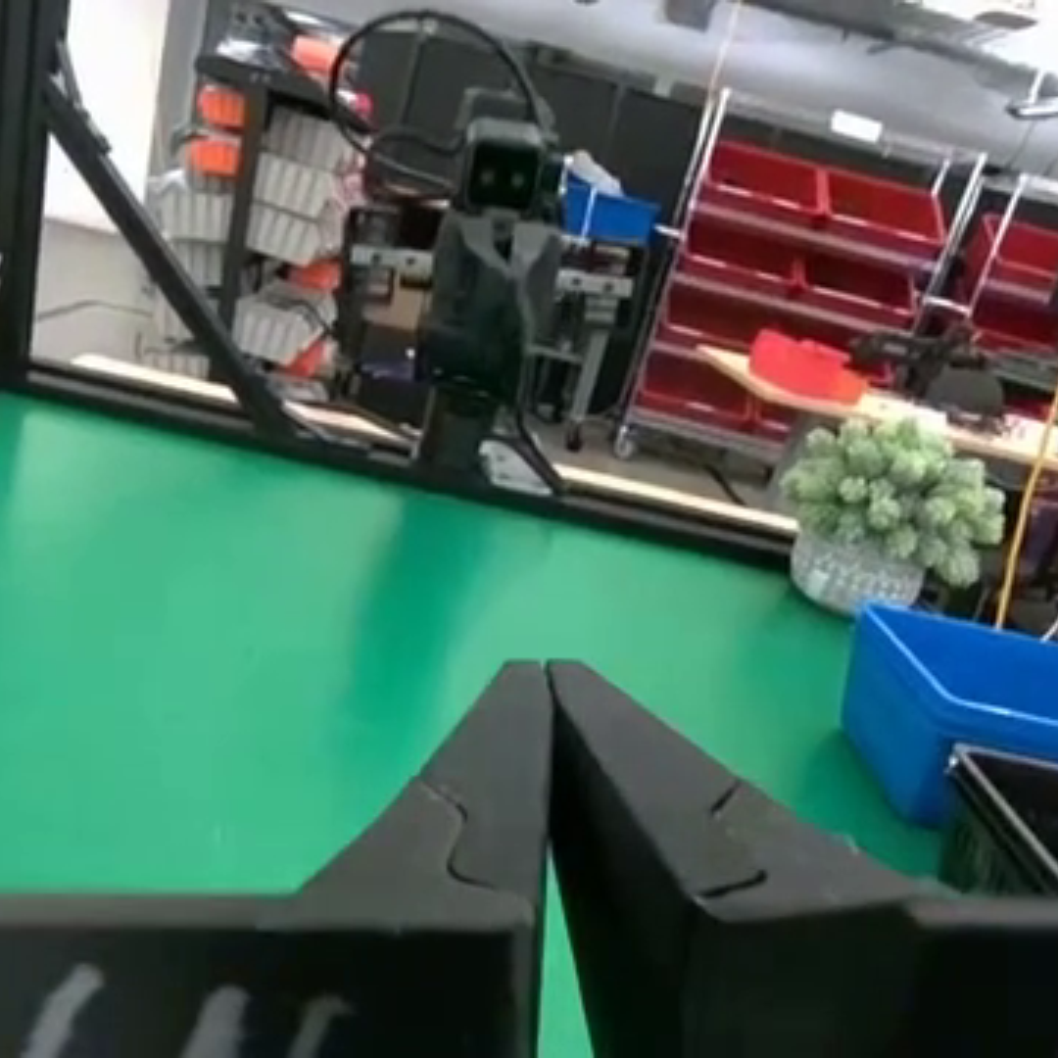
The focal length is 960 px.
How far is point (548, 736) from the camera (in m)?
0.084
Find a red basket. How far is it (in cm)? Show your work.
Pixel: (886, 216)
Opposite edges: (829, 202), (944, 227)
Apparent span = √((944 - 829)² + (227 - 202)²) = 118 px
True span ≈ 48.5 cm
Depth = focal length × true span / apparent span = 960 × 48.5 / 118 = 394.6 cm
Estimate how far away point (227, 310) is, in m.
2.741
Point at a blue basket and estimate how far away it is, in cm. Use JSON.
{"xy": [988, 674], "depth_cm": 51.8}
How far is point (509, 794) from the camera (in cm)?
7.2
